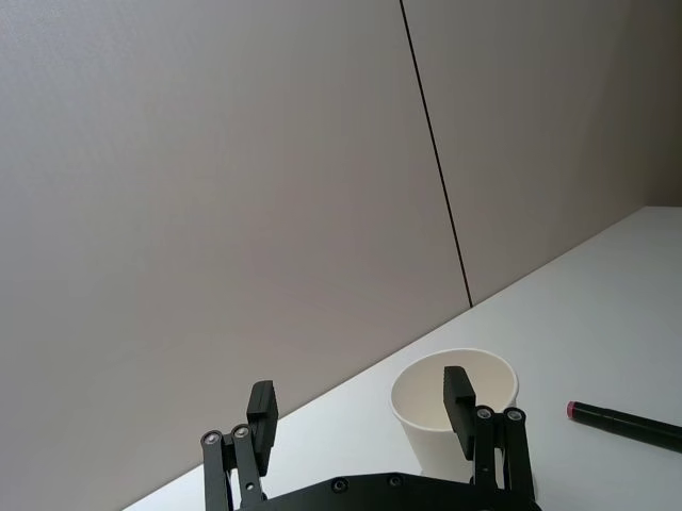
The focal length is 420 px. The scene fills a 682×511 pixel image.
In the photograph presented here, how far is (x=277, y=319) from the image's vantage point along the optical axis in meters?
0.48

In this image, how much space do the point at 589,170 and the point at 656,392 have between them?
1.353 ft

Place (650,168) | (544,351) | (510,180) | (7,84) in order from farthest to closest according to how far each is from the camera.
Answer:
(650,168), (510,180), (544,351), (7,84)

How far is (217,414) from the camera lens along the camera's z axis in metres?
0.46

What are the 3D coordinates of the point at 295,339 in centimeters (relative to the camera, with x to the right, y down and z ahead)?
(-5.5, 10.4, 48.9)

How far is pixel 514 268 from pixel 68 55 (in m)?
0.60

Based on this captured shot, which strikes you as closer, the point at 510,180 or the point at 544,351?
the point at 544,351

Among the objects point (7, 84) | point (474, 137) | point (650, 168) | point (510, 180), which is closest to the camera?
point (7, 84)

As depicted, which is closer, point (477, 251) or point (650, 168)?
point (477, 251)

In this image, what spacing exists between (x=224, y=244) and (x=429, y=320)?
299 millimetres

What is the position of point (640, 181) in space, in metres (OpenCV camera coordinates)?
(0.529, -0.121, 0.739)

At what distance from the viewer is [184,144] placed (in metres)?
0.41

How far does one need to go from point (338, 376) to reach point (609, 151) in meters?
0.57

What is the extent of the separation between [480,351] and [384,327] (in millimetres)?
236

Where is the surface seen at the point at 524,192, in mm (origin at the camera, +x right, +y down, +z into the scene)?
(269, -85, 621)

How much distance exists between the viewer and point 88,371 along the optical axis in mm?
395

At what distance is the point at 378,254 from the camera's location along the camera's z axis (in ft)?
1.72

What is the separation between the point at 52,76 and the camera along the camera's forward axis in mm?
351

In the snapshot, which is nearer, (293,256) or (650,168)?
(293,256)

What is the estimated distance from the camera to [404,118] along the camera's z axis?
0.51 meters

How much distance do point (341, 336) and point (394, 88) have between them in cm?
30.7

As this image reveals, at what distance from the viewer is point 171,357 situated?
42.8cm

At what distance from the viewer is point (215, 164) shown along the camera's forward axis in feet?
1.39
